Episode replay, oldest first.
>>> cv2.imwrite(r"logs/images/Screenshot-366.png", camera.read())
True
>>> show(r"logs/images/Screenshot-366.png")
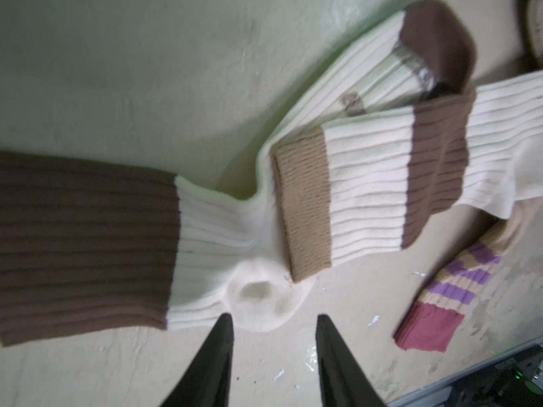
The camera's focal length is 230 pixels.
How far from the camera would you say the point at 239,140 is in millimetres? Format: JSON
{"result_mm": 100}

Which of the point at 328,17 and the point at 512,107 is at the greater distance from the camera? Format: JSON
{"result": "point at 512,107"}

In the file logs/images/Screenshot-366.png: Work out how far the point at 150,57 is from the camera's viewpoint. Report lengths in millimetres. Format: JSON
{"result_mm": 82}

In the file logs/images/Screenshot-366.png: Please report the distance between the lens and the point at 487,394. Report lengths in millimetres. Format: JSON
{"result_mm": 281}

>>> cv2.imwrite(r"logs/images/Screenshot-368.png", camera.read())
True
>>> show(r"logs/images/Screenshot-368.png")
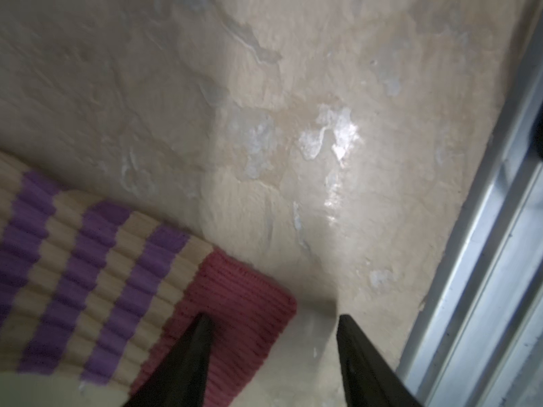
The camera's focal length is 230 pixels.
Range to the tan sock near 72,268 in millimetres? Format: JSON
{"result_mm": 87}

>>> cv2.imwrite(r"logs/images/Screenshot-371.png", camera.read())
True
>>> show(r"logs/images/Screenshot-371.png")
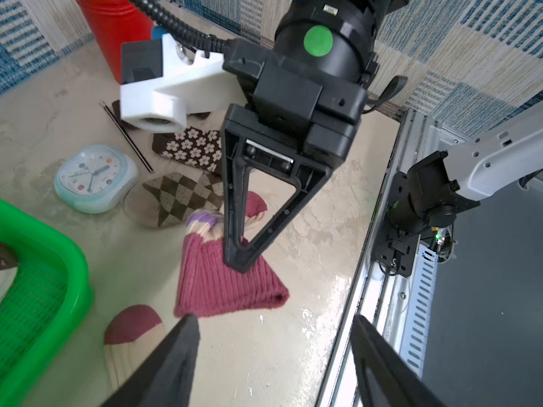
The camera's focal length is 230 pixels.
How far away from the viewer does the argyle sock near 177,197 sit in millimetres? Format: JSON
{"result_mm": 373}

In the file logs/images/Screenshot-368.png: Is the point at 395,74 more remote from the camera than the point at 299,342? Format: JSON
{"result": false}

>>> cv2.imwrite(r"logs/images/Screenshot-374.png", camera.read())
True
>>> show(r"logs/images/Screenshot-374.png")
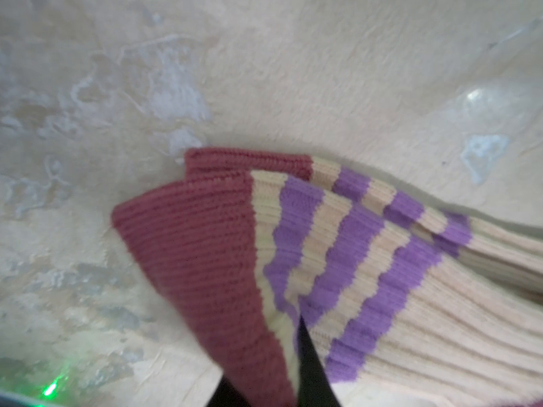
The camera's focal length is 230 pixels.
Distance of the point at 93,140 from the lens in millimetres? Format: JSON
{"result_mm": 79}

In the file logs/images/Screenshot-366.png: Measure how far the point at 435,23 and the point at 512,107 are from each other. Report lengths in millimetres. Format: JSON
{"result_mm": 75}

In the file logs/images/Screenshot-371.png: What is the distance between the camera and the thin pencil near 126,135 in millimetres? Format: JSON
{"result_mm": 418}

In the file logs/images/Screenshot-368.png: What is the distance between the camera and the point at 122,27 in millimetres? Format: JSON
{"result_mm": 71}

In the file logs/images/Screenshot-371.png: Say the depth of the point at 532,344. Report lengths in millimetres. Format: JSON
{"result_mm": 359}

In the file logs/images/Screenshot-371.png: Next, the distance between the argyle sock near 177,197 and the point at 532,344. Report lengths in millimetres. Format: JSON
{"result_mm": 621}

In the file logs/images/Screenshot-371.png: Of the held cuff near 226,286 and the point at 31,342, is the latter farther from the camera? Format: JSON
{"result": true}

